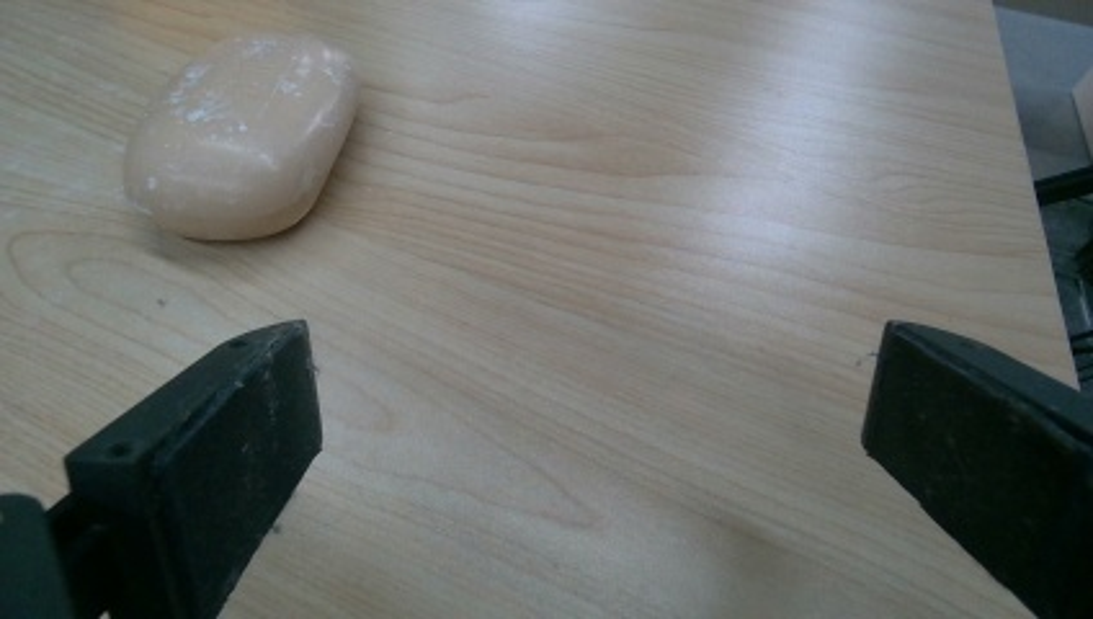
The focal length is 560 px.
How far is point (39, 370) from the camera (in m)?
0.129
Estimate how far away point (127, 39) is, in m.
0.229
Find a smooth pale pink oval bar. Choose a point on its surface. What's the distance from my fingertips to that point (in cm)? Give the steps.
Where the fingertips would meet: pixel (589, 341), depth ≈ 11.2 cm
Smooth pale pink oval bar: pixel (238, 140), depth ≈ 14.6 cm
Forward = object depth - fingertip depth = 14.6 - 11.2 = 3.4 cm
Right of the fingertips ≈ -8.9 cm
Down from the fingertips ≈ -5.1 cm
Distance = √(forward² + right² + down²) = √(3.4² + (-8.9)² + (-5.1)²) = 10.8 cm
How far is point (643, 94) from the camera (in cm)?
22.1
